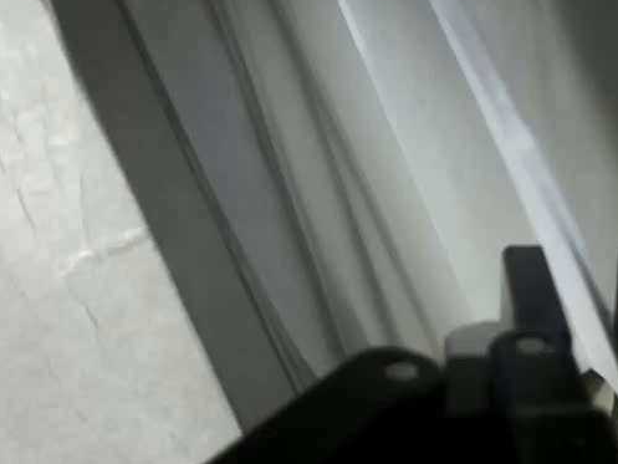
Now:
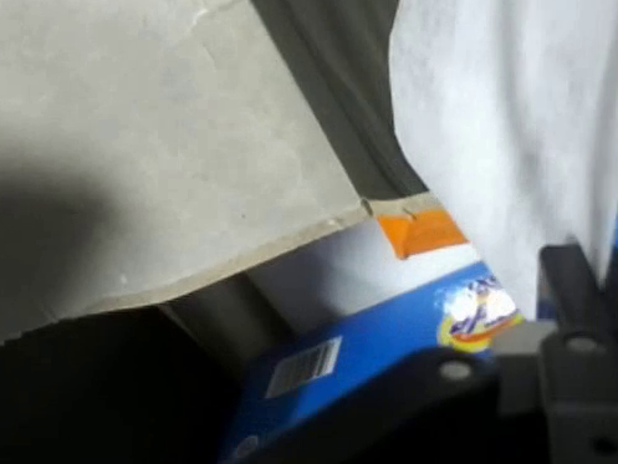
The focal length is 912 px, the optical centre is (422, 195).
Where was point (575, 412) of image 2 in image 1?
on the gripper
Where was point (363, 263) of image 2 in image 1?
out of view
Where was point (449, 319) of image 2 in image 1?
out of view
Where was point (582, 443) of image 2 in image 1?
on the gripper
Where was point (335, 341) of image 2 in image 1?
out of view
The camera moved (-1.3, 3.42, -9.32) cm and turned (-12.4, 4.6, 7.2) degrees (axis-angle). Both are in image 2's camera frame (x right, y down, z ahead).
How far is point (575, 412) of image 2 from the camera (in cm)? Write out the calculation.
In image 1: it moves with the camera, so can't triangulate
Depth by eye ≈ 10.5 cm
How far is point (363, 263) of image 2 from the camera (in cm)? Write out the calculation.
In image 1: out of view, so can't triangulate
Depth by eye ≈ 45.7 cm
